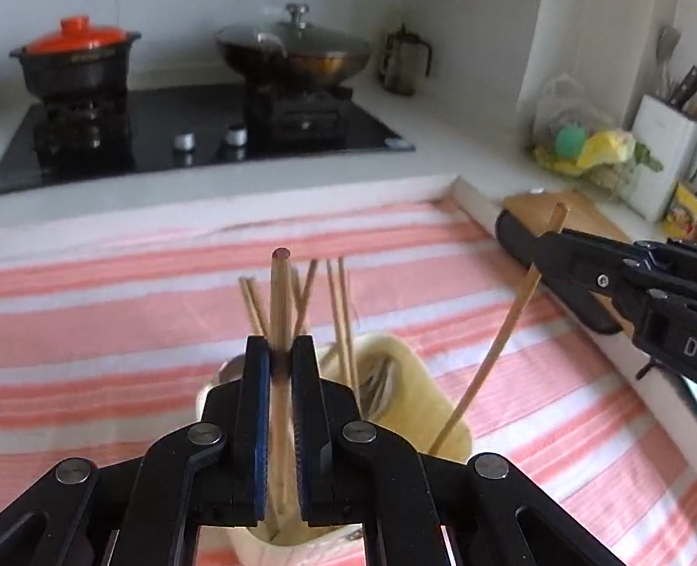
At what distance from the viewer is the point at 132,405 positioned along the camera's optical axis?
359 millimetres

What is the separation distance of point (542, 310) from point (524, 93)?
509 mm

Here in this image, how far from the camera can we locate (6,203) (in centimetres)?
45.3

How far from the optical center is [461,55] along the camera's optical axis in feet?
3.04

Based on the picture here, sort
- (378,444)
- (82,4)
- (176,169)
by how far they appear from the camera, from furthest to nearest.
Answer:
(82,4) > (176,169) > (378,444)

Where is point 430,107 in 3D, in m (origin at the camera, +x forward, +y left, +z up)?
(1.036, -0.227, 0.449)

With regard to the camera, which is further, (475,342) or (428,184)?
(428,184)

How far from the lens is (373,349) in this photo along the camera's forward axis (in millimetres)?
330

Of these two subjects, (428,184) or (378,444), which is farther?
(428,184)

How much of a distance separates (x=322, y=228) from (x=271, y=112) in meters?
0.29

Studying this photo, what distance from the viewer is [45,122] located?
1.843 feet

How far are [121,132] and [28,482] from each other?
59.0 centimetres

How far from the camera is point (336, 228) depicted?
2.092 ft

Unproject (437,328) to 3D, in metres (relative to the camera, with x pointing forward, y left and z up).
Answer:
(0.518, -0.110, -0.056)

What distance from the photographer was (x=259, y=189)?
0.59 m

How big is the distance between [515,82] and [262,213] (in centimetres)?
63.7

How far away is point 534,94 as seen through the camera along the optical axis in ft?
2.71
